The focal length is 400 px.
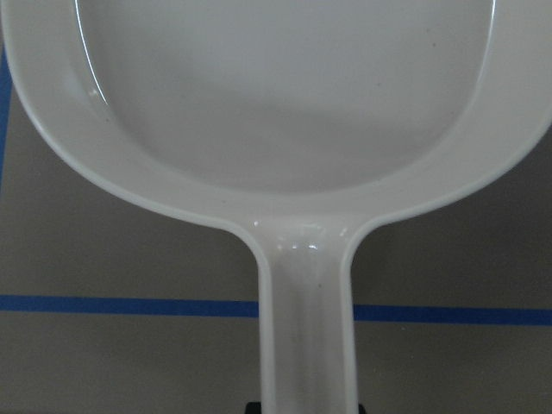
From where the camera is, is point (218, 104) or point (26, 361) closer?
point (218, 104)

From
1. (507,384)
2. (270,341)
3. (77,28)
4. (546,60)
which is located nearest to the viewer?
(270,341)

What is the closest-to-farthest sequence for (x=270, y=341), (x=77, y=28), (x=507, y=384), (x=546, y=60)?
(x=270, y=341)
(x=546, y=60)
(x=77, y=28)
(x=507, y=384)

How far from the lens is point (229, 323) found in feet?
0.840

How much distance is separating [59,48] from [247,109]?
87mm

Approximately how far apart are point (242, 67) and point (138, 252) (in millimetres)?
139

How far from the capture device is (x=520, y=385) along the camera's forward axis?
0.819 ft

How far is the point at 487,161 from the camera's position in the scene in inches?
6.14

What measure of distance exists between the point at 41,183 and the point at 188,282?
0.119m

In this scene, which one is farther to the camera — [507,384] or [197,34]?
[507,384]

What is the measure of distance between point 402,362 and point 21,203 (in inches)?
10.57

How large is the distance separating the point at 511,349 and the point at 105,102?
0.899 feet

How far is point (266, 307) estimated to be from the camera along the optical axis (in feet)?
0.443

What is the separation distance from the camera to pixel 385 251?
0.260m

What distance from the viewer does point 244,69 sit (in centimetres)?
19.3

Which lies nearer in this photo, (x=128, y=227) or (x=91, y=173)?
(x=91, y=173)

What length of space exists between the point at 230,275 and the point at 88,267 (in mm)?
93

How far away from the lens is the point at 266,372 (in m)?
0.130

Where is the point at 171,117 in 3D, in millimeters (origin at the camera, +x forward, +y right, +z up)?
(189, -49, 43)

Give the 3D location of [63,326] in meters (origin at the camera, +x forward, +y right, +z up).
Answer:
(0.258, -0.137, -0.075)

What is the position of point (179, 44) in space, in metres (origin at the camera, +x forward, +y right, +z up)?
(0.193, -0.047, 0.080)

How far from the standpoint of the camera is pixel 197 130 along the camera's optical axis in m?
0.189

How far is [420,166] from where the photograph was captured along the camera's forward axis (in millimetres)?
179
